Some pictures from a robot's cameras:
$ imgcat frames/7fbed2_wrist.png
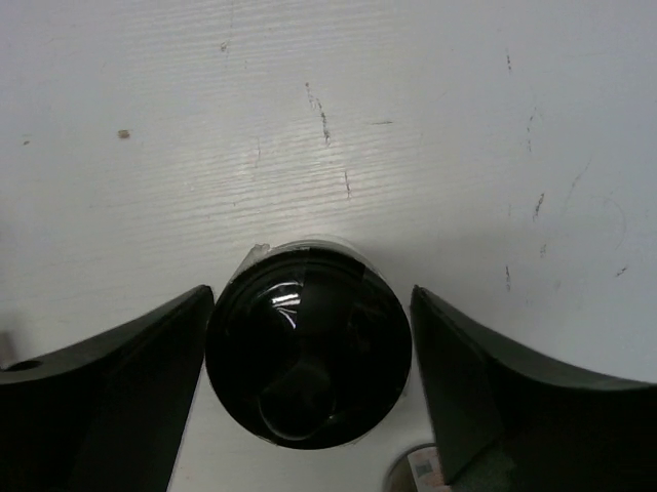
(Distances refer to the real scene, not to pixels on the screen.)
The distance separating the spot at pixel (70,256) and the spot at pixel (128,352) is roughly 6.8 in.
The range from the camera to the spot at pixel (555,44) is 8.5 in.
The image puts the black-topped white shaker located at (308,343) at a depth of 3.8 in.
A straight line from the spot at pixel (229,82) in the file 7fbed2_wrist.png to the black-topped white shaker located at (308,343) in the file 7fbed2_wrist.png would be 6.9 in long.
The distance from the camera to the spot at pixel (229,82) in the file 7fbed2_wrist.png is 8.6 in.
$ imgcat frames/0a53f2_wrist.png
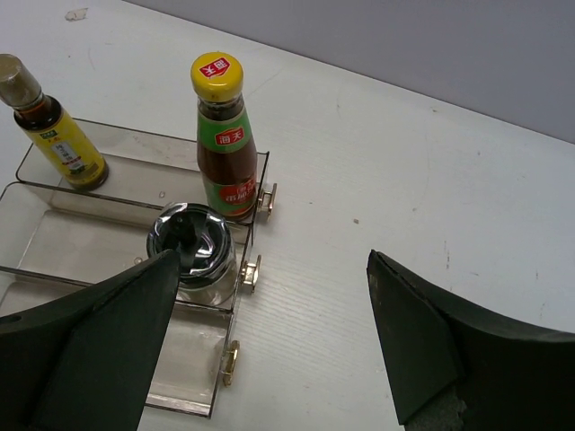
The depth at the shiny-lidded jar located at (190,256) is 9.9 in.
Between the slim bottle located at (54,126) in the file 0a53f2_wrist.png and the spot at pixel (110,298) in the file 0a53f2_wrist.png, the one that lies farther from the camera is the slim bottle located at (54,126) in the file 0a53f2_wrist.png.
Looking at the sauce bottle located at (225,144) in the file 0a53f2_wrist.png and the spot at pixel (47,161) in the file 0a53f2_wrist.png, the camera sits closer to the sauce bottle located at (225,144) in the file 0a53f2_wrist.png.
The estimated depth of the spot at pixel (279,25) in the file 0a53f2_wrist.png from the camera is 18.0 in.
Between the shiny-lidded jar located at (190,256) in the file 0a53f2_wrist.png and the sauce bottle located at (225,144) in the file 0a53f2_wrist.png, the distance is 3.4 in.
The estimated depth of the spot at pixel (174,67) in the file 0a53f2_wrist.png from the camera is 18.1 in.
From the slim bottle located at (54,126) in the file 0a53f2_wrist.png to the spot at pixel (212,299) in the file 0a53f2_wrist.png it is 7.8 in.
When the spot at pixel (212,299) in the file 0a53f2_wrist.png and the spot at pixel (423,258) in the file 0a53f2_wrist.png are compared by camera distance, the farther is the spot at pixel (423,258) in the file 0a53f2_wrist.png.
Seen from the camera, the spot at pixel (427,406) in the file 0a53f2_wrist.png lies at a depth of 3.4 in.
